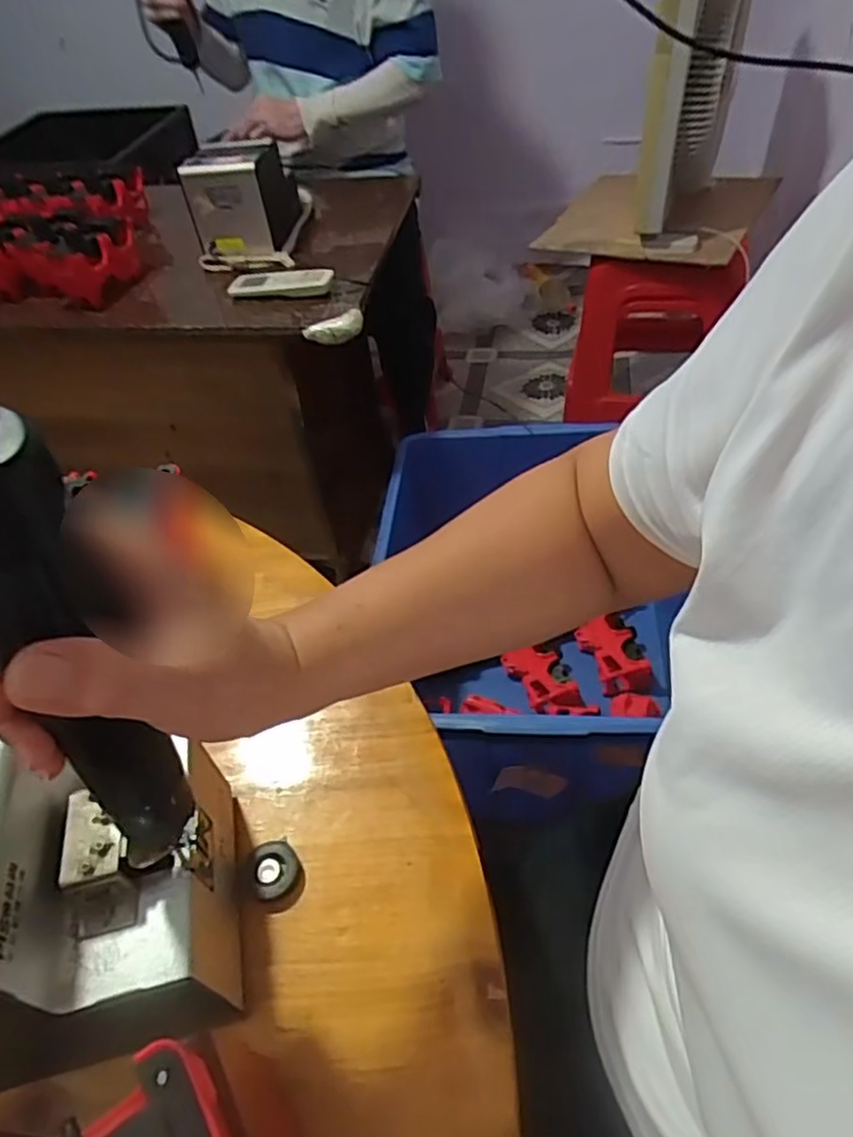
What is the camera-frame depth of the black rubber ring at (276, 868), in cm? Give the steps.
Edge pixels: (276, 840), (276, 903)
Actual size across the line of sight ≈ 3.5 cm
Size in pixels = 903 − 840 = 63 px
Focal length ≈ 690 px
Distance from the camera = focal length × actual size ÷ size in pixels = 690 × 3.5 ÷ 63 = 38.3 cm
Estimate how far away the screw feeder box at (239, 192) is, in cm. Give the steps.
Edge pixels: (184, 198), (300, 198)
Actual size across the line of sight ≈ 18.3 cm
Size in pixels = 300 − 184 = 116 px
Distance from the camera = focal length × actual size ÷ size in pixels = 690 × 18.3 ÷ 116 = 108.9 cm
